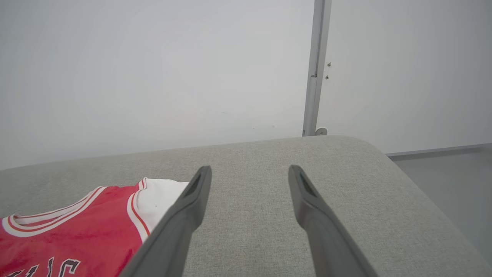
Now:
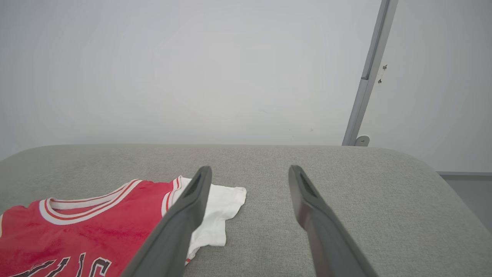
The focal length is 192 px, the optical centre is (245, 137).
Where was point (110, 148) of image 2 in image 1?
[74, 163]
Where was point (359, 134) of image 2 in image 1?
[317, 127]
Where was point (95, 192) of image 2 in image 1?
[60, 204]
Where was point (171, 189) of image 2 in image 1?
[137, 190]
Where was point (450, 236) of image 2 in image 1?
[384, 198]
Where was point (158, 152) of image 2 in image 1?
[124, 160]
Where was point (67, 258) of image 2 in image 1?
[36, 266]
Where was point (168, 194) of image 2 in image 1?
[133, 195]
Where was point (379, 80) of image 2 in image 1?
[326, 77]
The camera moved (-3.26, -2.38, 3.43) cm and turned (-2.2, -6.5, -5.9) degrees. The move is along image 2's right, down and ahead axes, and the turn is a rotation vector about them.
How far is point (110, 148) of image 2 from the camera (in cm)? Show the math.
Same point in image 1: (74, 163)
Lens distortion: small
Without the rotation = (74, 163) rotated by (2.2, 6.5, 5.9) degrees = (109, 139)
Disparity in y = 139 − 148 = -9 px, too small to triangulate
Estimated depth ≈ 47.3 cm
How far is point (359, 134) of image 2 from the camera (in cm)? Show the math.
Same point in image 1: (317, 127)
Lens distortion: small
Without the rotation = (317, 127) rotated by (2.2, 6.5, 5.9) degrees = (344, 128)
Disparity in x = 344 − 359 = -15 px
Pixels from centre = 344 − 245 = 99 px
Depth = (focal length × move right − pixels from centre × move ahead) / disparity = (192 × (-3.26) − 99 × 3.43) / (-15) = (-625.92 − 339.57) / (-15) = -965.49 / (-15) = 64.4 cm
